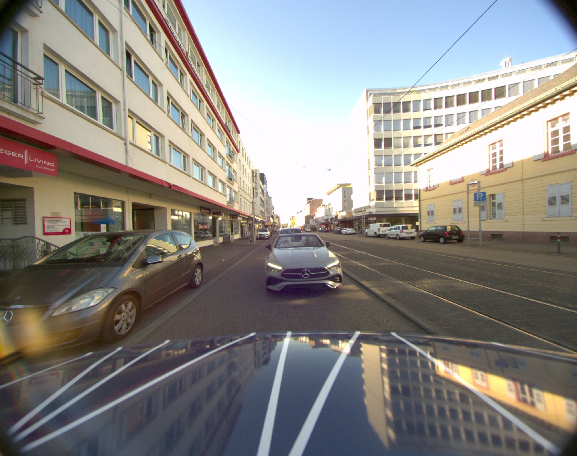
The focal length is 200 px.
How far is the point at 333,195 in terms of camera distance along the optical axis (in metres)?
66.6

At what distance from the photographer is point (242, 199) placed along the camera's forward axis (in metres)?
31.9

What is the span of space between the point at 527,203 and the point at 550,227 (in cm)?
204

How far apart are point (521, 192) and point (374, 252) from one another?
12.1m

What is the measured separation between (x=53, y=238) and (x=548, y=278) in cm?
1390

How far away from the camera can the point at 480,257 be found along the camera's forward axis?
994 cm

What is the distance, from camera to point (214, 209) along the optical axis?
56.7ft

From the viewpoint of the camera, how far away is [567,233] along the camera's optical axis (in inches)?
467

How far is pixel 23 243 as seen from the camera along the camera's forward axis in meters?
4.96

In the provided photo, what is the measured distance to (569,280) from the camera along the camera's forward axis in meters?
5.40

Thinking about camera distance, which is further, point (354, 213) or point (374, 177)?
point (354, 213)

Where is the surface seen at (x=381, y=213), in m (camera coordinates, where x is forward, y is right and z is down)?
(35.90, 16.34, -2.90)

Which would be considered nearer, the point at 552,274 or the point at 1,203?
the point at 1,203

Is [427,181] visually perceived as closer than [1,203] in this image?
No

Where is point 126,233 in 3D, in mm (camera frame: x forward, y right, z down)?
(8356, -6717, 146)

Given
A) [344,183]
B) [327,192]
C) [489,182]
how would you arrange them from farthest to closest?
[327,192]
[344,183]
[489,182]

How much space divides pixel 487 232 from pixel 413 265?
1440 centimetres

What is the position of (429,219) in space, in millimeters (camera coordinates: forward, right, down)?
(23161, 15973, -1183)

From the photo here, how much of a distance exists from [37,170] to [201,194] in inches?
476

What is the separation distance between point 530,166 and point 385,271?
1545 centimetres

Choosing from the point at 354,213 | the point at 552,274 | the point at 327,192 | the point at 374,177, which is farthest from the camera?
the point at 327,192

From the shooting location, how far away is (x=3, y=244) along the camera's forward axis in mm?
5164

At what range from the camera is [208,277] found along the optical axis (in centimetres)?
729
